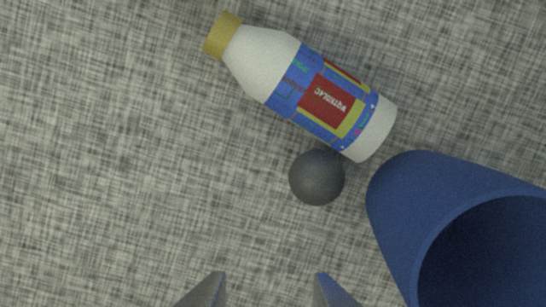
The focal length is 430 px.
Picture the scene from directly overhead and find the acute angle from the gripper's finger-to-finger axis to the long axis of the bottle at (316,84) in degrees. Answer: About 31 degrees.
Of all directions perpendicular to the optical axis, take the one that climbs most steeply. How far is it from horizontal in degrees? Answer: About 13 degrees.
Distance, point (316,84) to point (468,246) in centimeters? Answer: About 16cm.
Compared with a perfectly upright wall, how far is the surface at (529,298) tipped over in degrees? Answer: About 2 degrees.
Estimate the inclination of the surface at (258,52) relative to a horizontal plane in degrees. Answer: About 25 degrees.
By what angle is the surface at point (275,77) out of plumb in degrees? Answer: About 81 degrees.
